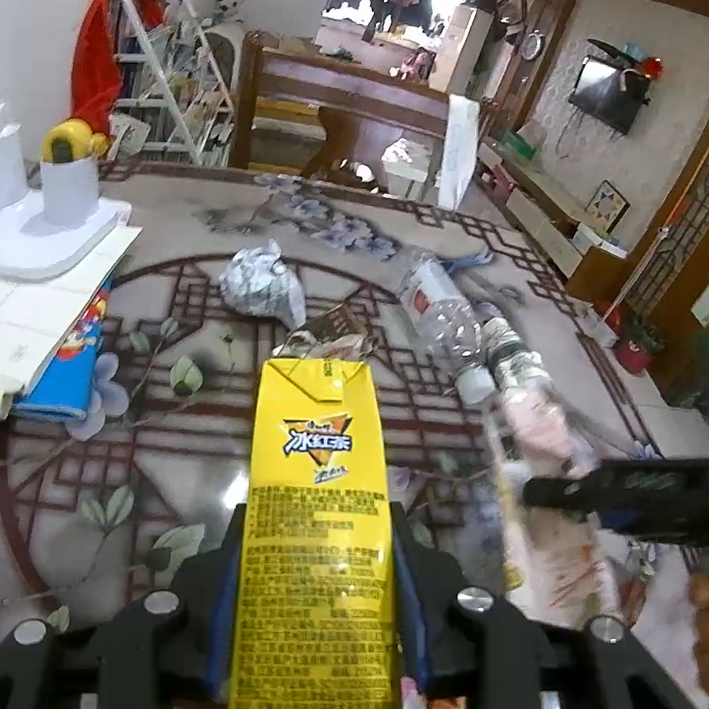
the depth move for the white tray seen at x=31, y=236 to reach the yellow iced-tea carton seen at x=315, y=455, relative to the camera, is closer
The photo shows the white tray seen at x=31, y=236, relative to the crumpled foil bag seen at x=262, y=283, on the left.
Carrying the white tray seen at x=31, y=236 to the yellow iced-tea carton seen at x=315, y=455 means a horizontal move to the right in the frame.
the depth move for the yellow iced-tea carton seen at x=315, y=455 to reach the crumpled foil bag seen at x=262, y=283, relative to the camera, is farther
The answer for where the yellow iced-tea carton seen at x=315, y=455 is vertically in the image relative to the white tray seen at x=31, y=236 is down.
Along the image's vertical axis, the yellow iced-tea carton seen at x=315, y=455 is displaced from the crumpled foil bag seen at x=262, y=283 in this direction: down.
